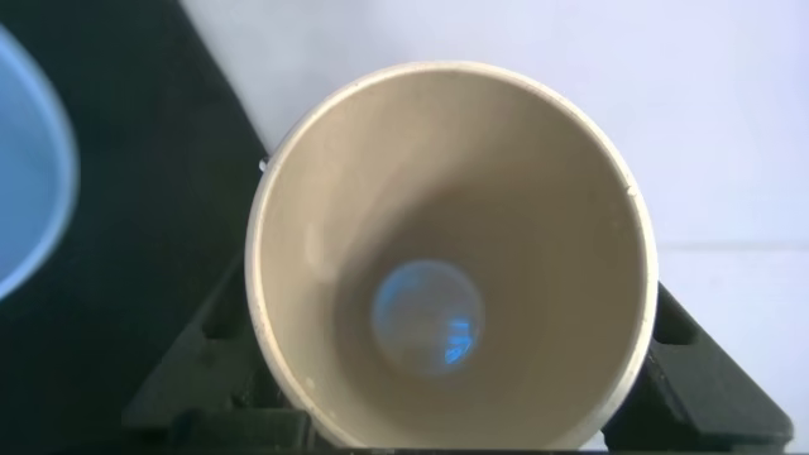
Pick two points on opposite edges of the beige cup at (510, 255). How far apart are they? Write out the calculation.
Physical size: about 7.2 cm
Endpoints: (247, 255), (655, 255)
Size in the image = 655 - 247 = 408 px
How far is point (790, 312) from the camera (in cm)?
36.8
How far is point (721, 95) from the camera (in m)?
0.268
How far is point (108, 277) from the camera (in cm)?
21.4
